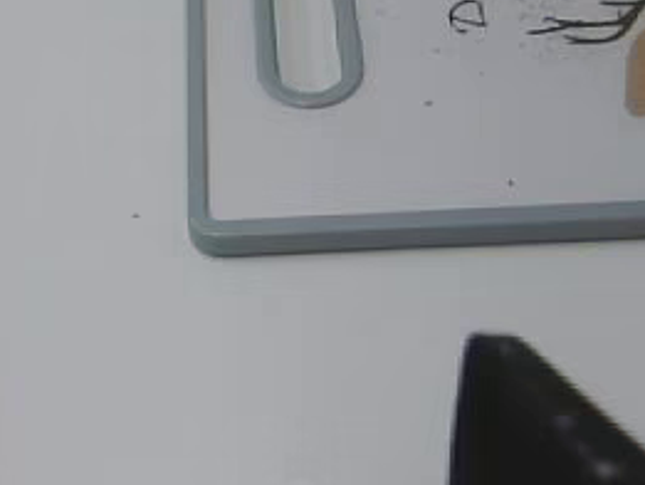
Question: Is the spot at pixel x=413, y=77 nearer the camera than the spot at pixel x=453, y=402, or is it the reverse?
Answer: The spot at pixel x=453, y=402

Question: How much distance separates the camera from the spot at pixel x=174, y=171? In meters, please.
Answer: 0.438 m

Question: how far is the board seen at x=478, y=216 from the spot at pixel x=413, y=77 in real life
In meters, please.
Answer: 0.067 m

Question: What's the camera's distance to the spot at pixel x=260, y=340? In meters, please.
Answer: 0.399 m

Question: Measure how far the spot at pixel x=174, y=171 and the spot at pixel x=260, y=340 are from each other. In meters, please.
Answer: 0.077 m

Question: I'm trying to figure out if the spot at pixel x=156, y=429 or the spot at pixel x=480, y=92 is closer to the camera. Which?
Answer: The spot at pixel x=156, y=429

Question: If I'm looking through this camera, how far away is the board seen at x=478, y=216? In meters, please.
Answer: 0.421 m

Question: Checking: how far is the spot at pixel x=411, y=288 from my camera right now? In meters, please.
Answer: 0.412 m

